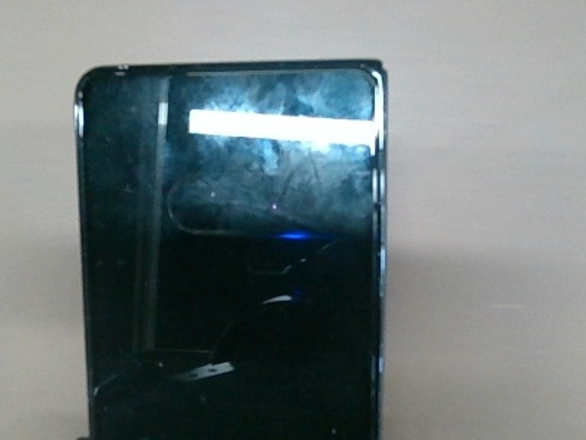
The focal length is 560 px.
Along the viewing direction, how far away is the phone located at <233, 317>? (Unit: metres) -> 0.125
The phone located at <233, 317> to the spot at <489, 436>, how far? (Unit: metres) -> 0.120
How far does the spot at <510, 6> lie from the point of view of this shot? (Unit: metres) -> 0.191
